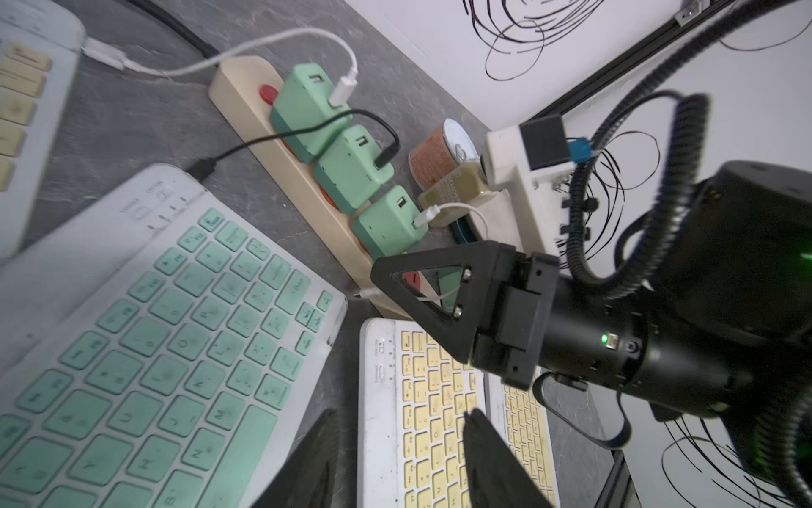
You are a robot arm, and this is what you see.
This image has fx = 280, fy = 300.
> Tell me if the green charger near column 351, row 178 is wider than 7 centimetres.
no
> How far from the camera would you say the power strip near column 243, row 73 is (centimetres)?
roughly 20.2 centimetres
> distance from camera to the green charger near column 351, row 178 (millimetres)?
roughly 196 millimetres
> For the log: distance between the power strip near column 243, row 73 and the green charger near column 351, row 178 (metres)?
roughly 0.107 metres
